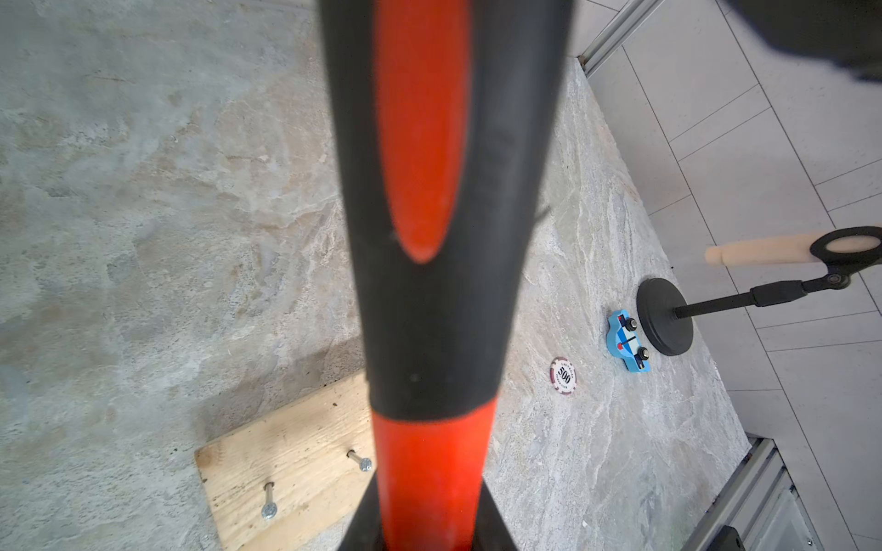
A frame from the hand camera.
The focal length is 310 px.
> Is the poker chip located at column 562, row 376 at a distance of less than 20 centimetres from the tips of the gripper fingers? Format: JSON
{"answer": false}
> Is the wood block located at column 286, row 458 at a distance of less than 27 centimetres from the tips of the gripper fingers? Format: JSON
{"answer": true}
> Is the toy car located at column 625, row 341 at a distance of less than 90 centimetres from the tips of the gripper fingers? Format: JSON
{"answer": true}
